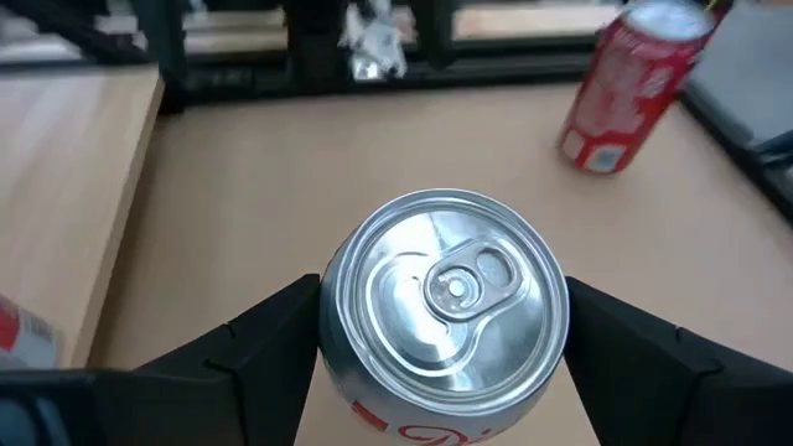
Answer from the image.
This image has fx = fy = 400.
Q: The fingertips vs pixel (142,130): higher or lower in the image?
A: The fingertips are lower in the image.
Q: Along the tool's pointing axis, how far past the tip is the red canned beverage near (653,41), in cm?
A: Close to 19 cm.
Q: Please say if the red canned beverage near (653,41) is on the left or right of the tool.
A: For the red canned beverage near (653,41), it's right.
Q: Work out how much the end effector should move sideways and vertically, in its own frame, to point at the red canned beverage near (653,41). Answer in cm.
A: Move 15 cm to the right and 8 cm up.
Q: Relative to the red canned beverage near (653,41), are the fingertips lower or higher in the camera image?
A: The fingertips are lower in the camera image.
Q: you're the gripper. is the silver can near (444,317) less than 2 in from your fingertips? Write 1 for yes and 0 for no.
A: 1
